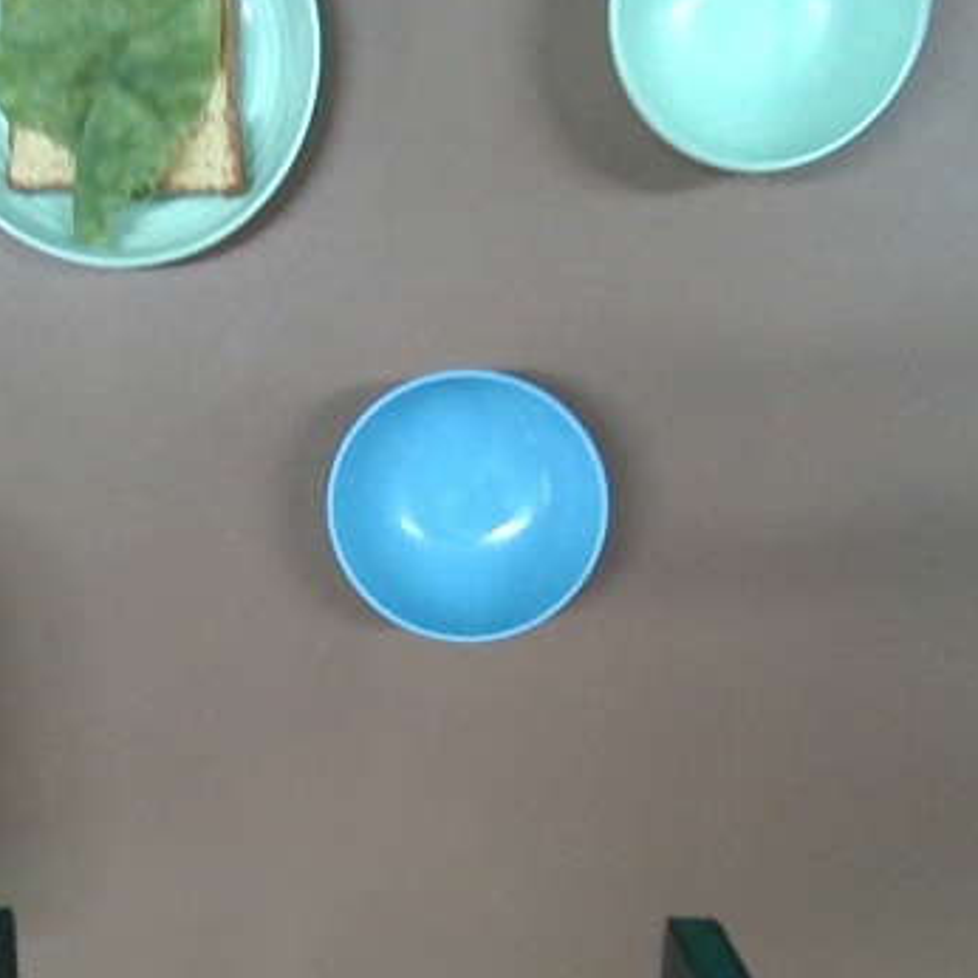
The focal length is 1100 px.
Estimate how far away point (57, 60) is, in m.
0.504
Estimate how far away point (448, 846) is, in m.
0.640
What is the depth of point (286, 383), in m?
0.574
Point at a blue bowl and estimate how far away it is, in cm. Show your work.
Pixel: (467, 493)
Endpoints: (329, 505), (606, 505)
Size in pixels = 606 - 329 = 277 px
Real size ≈ 13.6 cm
Depth = focal length · real size / size in pixels = 1100 · 13.6 / 277 = 54.0 cm
